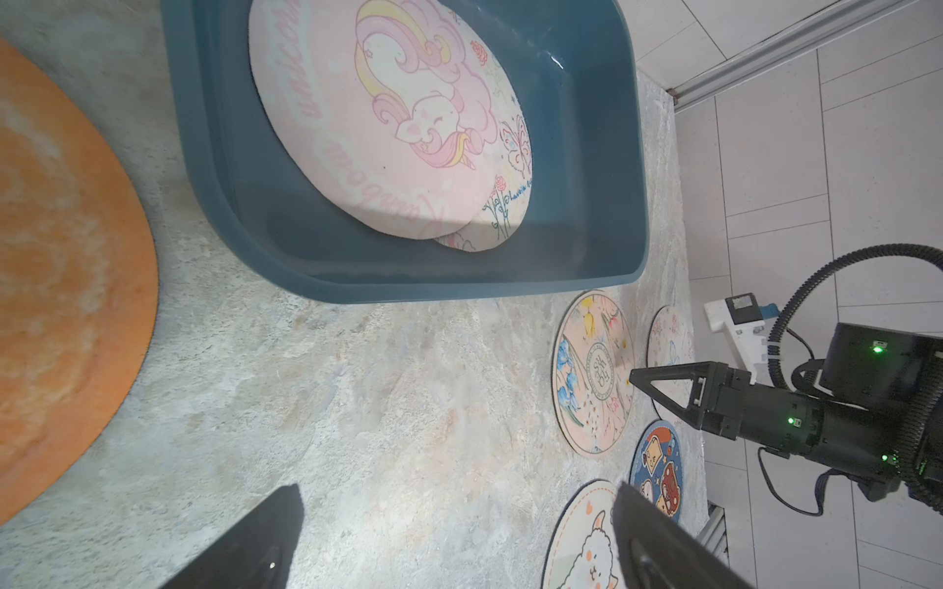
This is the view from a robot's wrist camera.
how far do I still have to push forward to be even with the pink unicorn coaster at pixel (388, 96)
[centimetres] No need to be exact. 18 cm.
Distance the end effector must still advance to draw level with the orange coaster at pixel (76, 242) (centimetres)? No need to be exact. 7 cm.
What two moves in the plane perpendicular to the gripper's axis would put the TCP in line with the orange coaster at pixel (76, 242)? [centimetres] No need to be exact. Left by 16 cm, up by 5 cm.
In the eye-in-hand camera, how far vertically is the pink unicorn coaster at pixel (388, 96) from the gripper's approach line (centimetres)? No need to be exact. Up by 10 cm.
